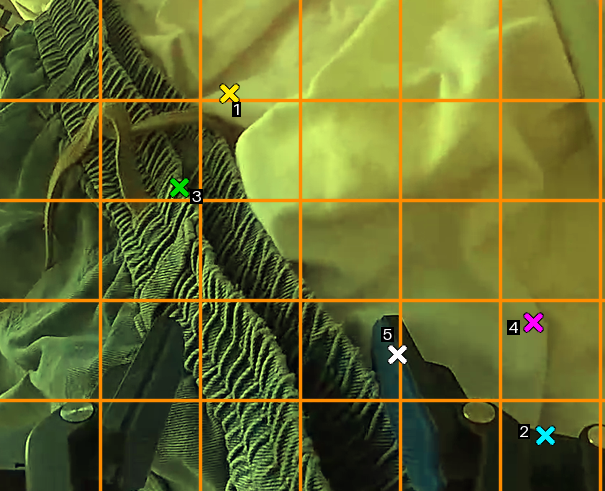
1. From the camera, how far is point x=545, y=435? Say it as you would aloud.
Seven centimetres
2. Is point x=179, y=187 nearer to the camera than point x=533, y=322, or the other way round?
Point x=533, y=322
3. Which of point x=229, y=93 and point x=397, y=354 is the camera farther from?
Point x=229, y=93
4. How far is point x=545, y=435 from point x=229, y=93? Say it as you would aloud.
Eighteen centimetres
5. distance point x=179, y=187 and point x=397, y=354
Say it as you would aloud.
Twelve centimetres
